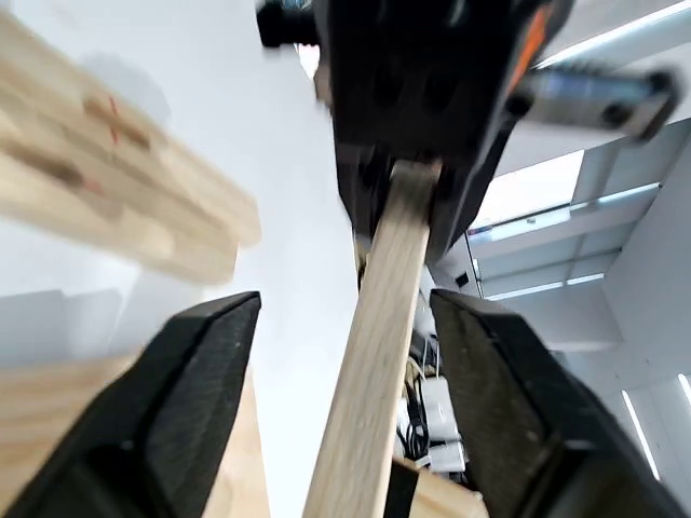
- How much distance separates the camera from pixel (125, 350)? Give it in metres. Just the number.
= 0.167
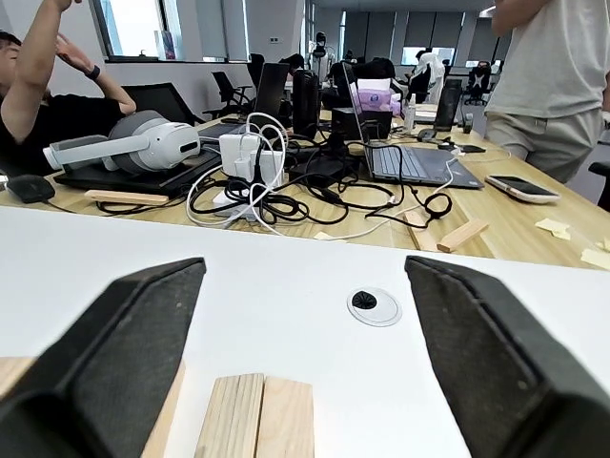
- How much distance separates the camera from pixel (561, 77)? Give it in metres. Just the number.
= 0.897
